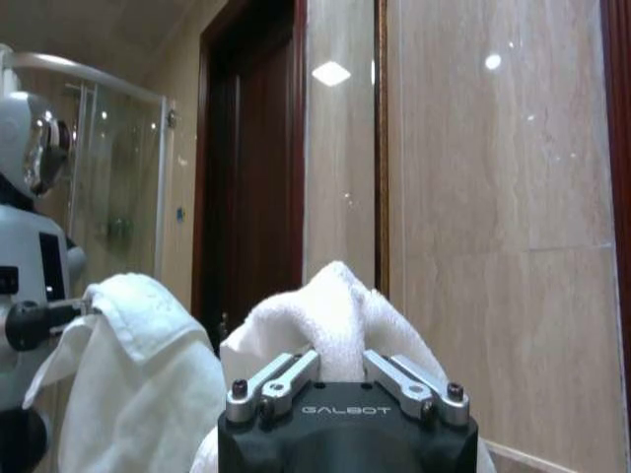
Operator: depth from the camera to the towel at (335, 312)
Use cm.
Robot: The camera is 19.4 centimetres from the towel at (335, 312).
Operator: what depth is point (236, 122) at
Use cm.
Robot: Point (236, 122) sits about 163.1 centimetres away.
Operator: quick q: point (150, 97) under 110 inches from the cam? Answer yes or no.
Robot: yes
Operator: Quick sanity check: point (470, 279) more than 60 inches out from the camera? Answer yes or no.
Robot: no
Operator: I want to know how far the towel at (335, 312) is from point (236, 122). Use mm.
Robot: Roughly 1578 millimetres.
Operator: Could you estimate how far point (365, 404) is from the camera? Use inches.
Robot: 5.4 inches, roughly.
